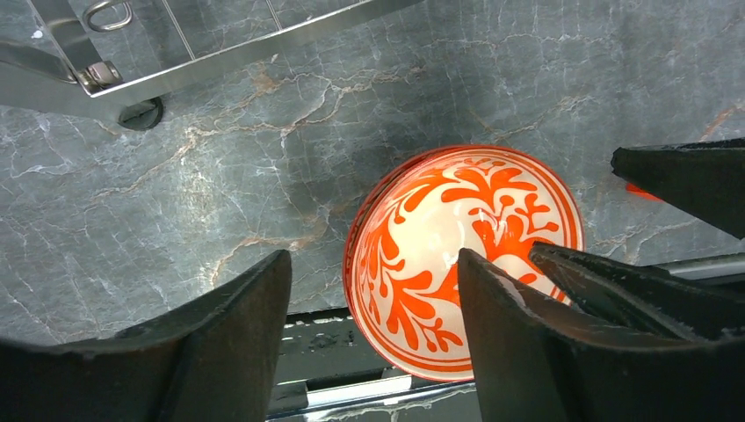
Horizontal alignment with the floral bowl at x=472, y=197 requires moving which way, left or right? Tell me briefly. Easy: right.
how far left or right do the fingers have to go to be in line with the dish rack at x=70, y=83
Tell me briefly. Estimate: 9.7 cm to the left.
